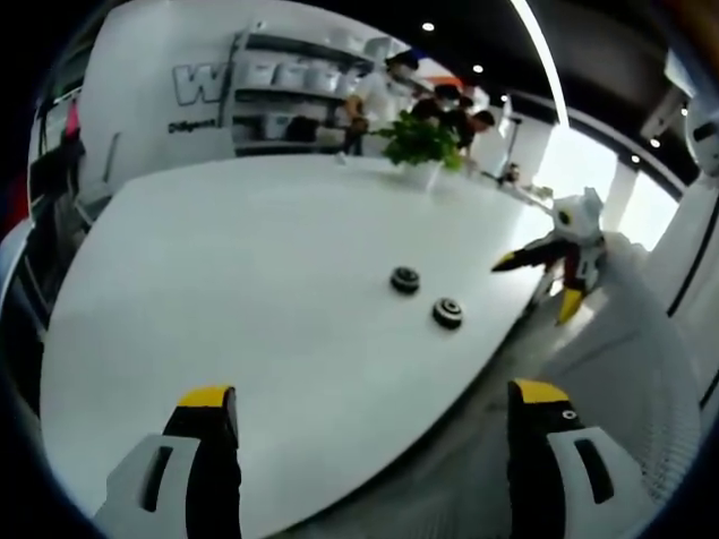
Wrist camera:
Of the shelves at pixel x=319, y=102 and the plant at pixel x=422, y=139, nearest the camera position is the plant.
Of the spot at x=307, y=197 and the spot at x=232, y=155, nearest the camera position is the spot at x=307, y=197.
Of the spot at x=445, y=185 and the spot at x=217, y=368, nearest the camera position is the spot at x=217, y=368.
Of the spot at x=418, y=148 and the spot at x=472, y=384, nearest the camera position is the spot at x=472, y=384.
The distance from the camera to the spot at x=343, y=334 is 0.251 metres.
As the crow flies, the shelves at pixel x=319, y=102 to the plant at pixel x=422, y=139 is 2.282 metres.
